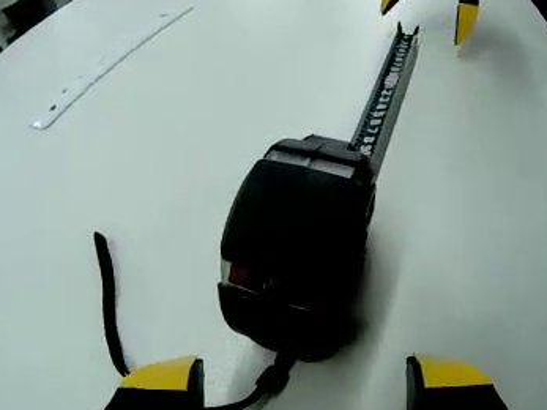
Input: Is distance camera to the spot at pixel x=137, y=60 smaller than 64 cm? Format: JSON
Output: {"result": true}
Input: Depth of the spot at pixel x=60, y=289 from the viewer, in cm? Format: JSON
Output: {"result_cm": 18.9}
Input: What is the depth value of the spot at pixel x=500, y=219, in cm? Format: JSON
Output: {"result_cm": 18.0}
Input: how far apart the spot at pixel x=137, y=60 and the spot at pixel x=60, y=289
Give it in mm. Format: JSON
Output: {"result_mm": 287}
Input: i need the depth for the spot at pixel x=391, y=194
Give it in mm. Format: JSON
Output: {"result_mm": 203}
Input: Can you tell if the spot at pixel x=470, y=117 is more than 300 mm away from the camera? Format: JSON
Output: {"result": false}
